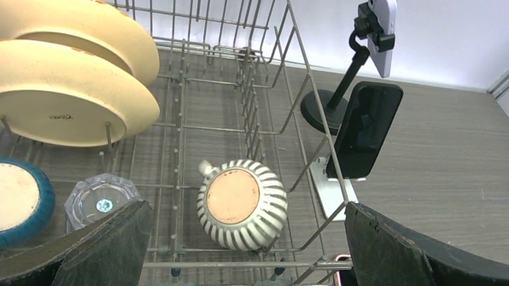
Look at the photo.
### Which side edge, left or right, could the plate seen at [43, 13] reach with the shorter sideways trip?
left

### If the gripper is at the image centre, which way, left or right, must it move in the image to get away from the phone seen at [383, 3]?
left

